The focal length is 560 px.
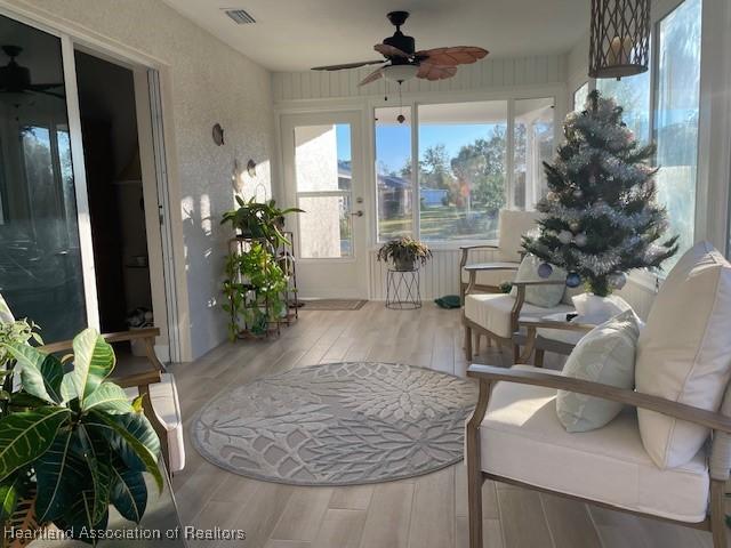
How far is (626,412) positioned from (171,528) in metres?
1.41

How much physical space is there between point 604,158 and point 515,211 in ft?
7.28

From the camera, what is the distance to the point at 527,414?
1.83m

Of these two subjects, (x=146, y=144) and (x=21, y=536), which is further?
(x=146, y=144)

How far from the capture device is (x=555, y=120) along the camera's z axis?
5.73 meters

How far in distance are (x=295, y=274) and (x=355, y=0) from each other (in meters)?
3.24

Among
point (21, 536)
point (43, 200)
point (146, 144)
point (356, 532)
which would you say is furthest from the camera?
point (146, 144)

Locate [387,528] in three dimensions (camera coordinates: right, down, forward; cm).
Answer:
(8, 93, 204)

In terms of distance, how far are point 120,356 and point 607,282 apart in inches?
139

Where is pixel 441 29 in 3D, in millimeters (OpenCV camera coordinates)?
(607, -1958, 4484)

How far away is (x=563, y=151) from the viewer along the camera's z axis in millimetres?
2998

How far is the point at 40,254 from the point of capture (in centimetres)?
284

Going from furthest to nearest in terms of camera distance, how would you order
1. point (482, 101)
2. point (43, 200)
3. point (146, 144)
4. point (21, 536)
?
point (482, 101) → point (146, 144) → point (43, 200) → point (21, 536)

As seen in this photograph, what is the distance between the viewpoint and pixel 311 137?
628 centimetres

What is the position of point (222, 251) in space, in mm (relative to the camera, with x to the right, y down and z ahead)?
(-1216, -189, 4758)

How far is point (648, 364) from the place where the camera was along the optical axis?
62.6 inches

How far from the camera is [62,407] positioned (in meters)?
1.28

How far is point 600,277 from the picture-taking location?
2891 mm

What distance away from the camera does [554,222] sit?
2992 millimetres

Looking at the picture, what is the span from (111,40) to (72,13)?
1.08 feet

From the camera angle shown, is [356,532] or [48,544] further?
[356,532]

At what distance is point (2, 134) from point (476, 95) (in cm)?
448

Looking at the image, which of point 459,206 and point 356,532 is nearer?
point 356,532
